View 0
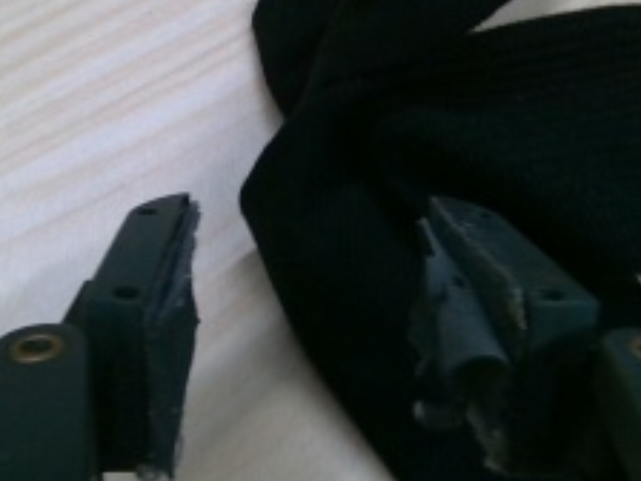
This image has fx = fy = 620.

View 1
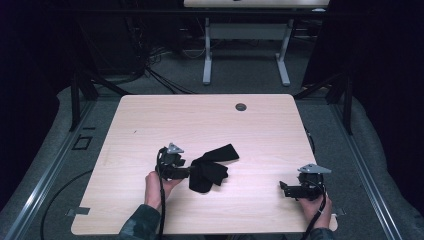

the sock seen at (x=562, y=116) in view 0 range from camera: 6.3 inches
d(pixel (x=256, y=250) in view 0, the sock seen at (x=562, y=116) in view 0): 3.2 inches
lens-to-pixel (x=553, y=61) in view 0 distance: 6.5 inches
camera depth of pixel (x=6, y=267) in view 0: 5.4 inches
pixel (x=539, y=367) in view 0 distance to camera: 3.0 inches
